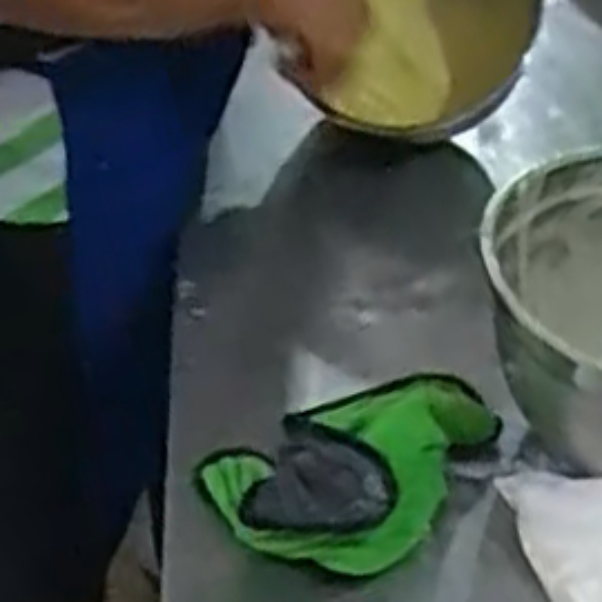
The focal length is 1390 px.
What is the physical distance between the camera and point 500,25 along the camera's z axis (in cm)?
127.6

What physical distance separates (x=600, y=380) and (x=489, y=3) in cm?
61.4

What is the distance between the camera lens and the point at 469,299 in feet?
3.13

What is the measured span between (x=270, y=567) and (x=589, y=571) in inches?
6.57

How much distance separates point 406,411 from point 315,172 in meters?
0.30

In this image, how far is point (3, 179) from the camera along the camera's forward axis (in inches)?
35.10

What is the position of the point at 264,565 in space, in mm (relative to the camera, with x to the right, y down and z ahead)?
(-19, 140, 735)

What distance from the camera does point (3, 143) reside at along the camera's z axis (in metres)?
0.88

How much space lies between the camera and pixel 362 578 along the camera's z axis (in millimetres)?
744

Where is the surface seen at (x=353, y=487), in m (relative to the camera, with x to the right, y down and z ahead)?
(0.028, 0.098, 0.728)

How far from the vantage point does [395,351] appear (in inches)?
37.44

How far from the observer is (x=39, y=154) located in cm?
88.5

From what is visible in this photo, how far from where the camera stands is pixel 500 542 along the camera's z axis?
75.8cm

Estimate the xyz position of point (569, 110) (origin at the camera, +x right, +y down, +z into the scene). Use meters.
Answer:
(0.236, -0.167, 1.213)

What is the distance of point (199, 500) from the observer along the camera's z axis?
748mm
